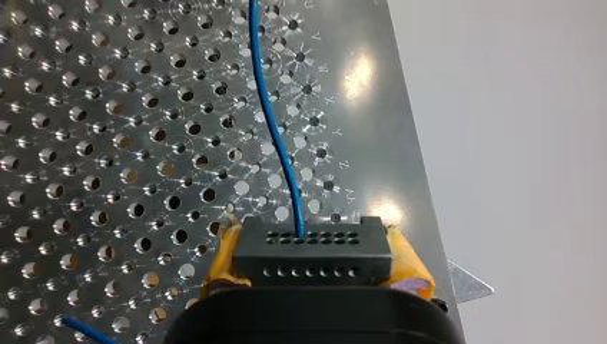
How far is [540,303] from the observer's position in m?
0.29

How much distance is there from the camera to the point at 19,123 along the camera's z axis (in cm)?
23.9

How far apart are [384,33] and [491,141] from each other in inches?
3.93

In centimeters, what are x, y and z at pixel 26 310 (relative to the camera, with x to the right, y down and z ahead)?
(-15.1, 6.8, 23.3)

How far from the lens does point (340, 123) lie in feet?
0.86

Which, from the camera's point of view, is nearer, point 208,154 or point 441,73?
point 208,154

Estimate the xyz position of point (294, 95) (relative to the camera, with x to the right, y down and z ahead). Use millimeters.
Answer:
(-7, -53, 259)

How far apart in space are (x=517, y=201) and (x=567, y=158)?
1.84 inches

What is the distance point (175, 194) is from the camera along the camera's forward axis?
0.809 feet

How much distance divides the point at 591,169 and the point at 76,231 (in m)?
0.33

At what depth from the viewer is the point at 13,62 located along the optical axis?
0.790 ft

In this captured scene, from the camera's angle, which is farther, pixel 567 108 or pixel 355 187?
pixel 567 108

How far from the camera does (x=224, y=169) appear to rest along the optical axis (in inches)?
9.89

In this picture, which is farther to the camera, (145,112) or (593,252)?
(593,252)

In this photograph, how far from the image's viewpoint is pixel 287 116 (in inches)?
10.14

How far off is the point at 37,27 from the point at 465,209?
27.9 cm

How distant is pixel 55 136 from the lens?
0.791ft
